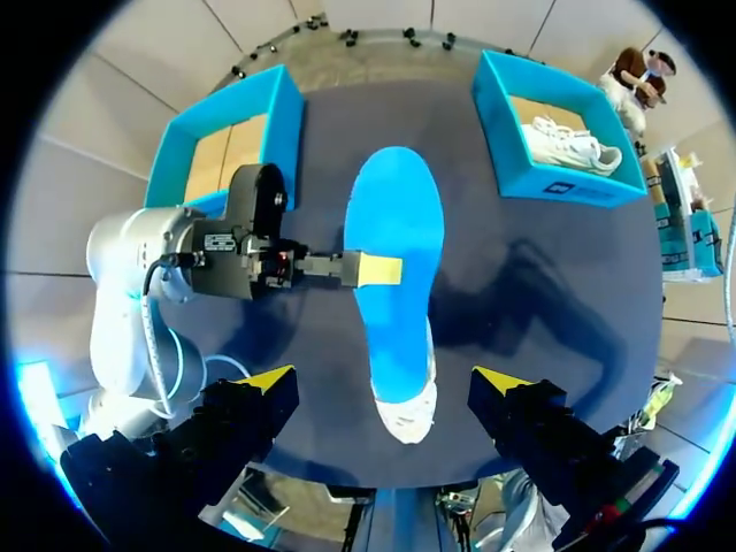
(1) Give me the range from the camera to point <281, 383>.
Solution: 8.6 cm
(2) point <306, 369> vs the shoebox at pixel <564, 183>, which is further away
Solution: point <306, 369>
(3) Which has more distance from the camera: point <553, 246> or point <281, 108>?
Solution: point <553, 246>
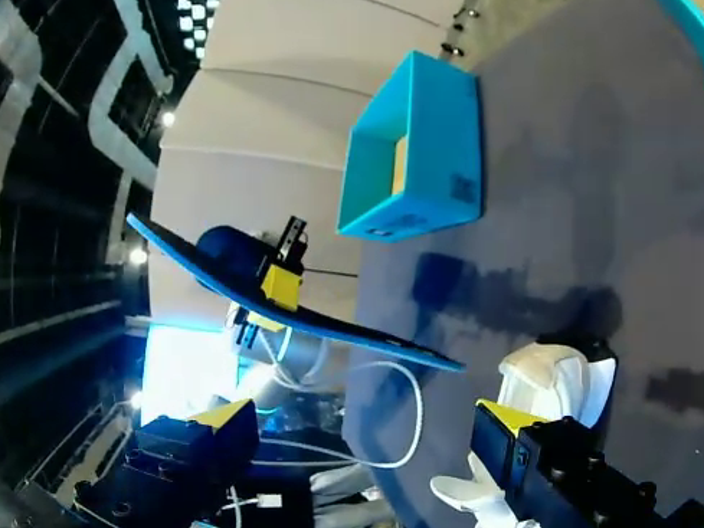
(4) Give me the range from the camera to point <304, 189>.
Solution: 184.5 cm
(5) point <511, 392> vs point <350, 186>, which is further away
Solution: point <350, 186>
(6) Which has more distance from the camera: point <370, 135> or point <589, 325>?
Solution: point <370, 135>
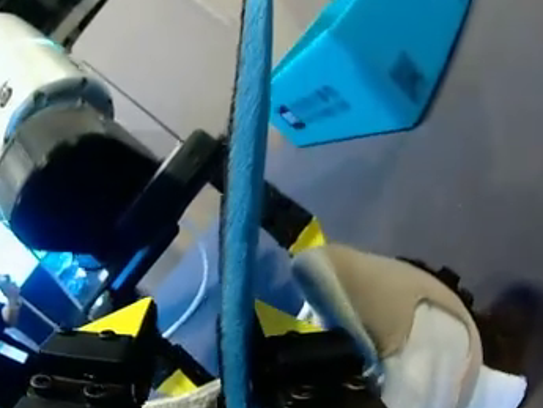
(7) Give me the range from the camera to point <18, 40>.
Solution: 17.8 cm
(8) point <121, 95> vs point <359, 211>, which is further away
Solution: point <121, 95>
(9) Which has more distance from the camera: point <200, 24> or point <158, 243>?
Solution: point <200, 24>
